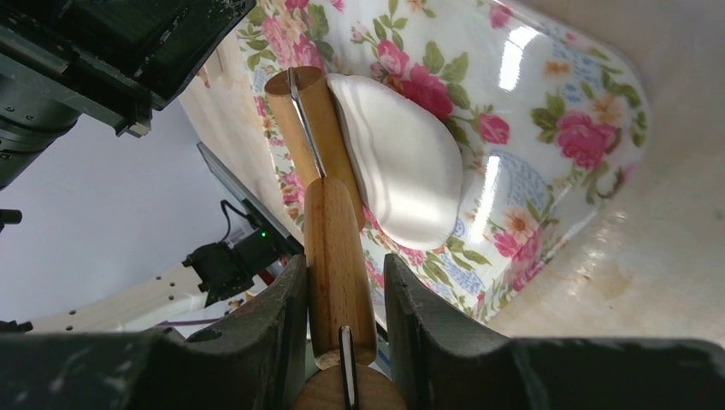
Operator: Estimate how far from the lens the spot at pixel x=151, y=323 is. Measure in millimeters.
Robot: 497 millimeters
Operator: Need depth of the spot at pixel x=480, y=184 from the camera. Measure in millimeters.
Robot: 154 millimeters
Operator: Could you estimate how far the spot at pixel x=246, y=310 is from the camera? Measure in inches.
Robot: 3.4 inches
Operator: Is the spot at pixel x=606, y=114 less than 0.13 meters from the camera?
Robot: Yes
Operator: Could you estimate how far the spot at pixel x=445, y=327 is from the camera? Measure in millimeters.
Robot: 76 millimeters
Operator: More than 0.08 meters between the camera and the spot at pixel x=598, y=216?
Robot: Yes
